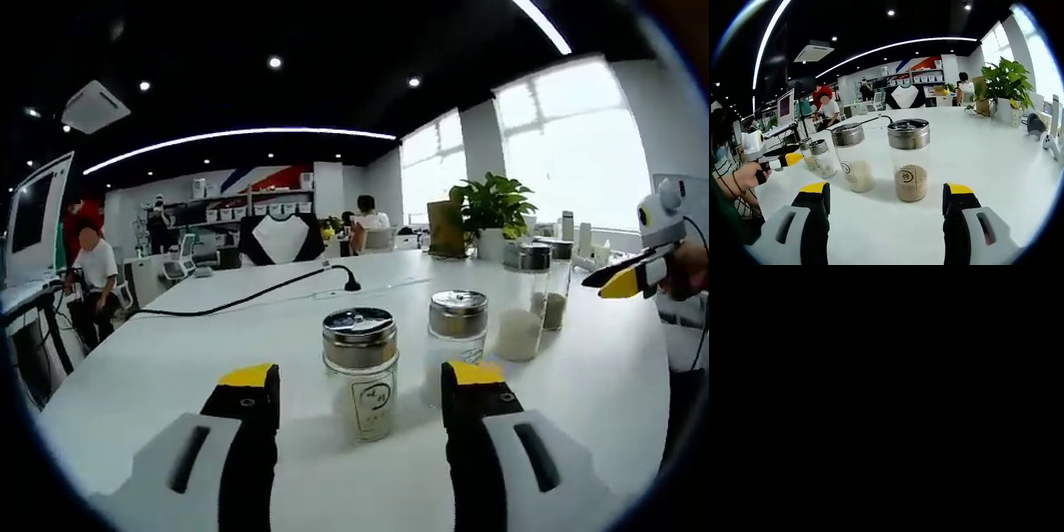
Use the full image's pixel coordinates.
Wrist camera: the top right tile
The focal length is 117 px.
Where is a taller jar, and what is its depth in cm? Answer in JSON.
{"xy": [909, 159], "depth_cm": 13.2}
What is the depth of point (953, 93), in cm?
234.9
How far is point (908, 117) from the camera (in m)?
0.71
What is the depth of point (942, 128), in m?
0.45
